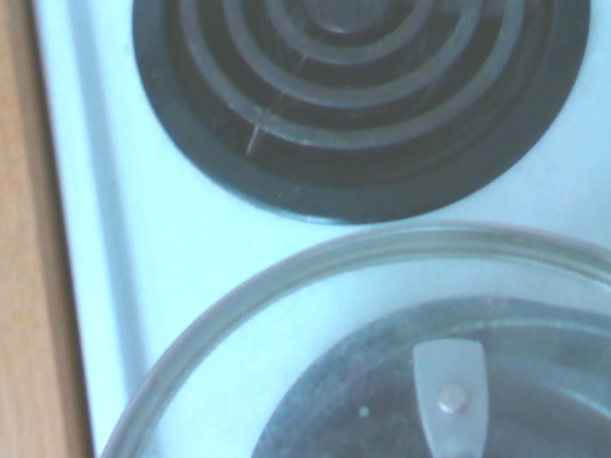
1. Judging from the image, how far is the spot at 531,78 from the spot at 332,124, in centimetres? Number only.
7.9
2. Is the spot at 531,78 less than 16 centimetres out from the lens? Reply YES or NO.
NO
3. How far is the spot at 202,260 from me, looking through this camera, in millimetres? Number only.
336
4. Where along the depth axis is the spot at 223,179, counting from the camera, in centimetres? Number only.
33.9
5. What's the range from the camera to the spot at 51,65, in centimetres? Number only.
35.5
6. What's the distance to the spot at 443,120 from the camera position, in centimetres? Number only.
33.0
